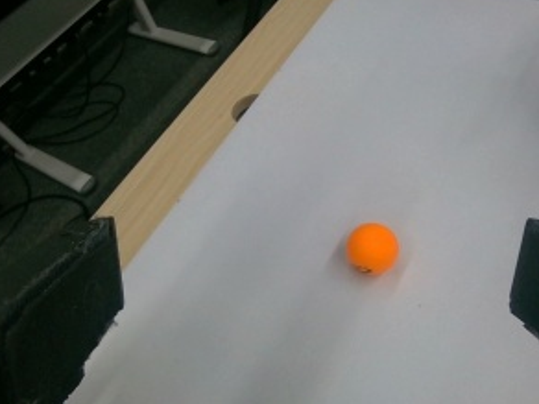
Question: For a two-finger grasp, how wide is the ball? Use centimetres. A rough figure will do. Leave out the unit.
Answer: 4

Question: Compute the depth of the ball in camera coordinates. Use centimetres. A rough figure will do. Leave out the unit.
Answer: 30

